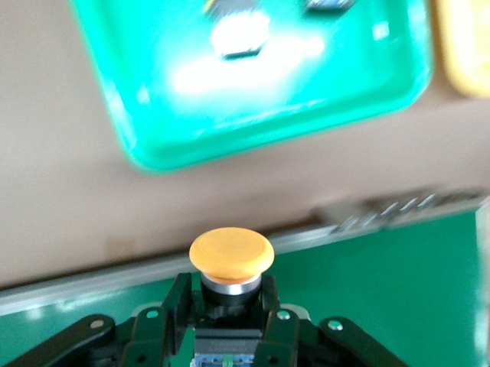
If this photo were rotated a quarter turn clockwise, which part would the yellow tray at [463, 18] end up in, bottom or top?
bottom
If this photo were flipped horizontally, which side would the yellow tray at [463, 18] be on, right or left?
left
